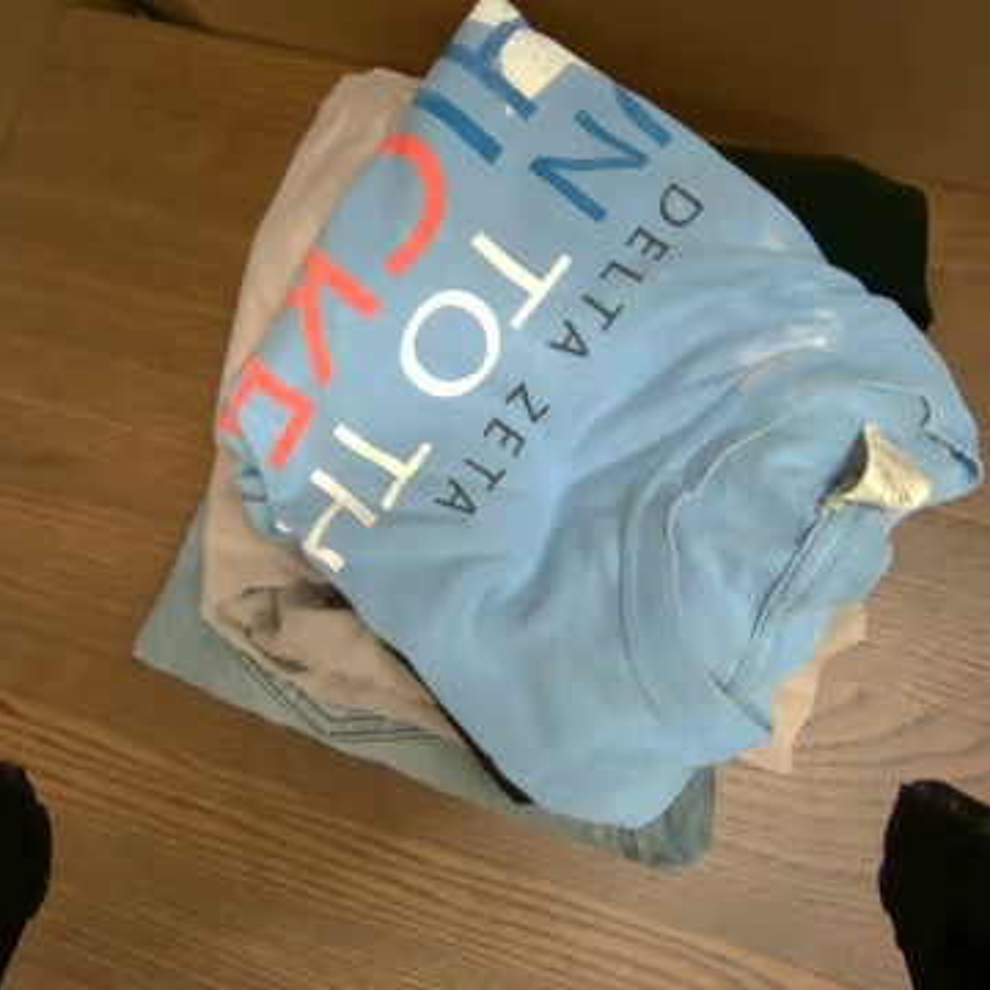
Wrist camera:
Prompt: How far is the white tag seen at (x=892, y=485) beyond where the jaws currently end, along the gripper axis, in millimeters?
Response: 188 mm

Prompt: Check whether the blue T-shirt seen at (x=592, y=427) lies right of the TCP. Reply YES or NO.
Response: YES

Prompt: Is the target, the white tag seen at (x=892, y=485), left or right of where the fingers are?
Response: right

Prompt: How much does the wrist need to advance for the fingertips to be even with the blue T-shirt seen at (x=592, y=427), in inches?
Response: 8.8 in

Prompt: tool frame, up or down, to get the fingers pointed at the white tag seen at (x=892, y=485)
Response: down

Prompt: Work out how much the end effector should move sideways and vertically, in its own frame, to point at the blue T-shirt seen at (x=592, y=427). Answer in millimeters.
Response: right by 45 mm, down by 45 mm

